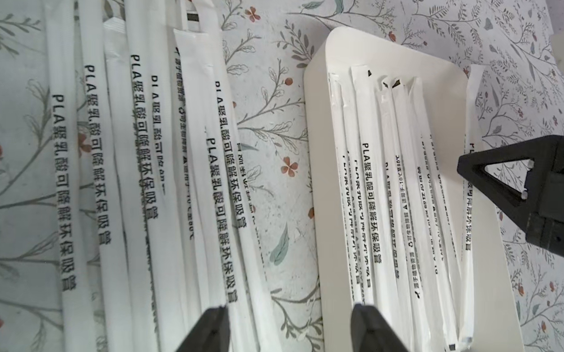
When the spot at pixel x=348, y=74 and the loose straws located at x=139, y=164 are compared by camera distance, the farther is the spot at pixel x=348, y=74.
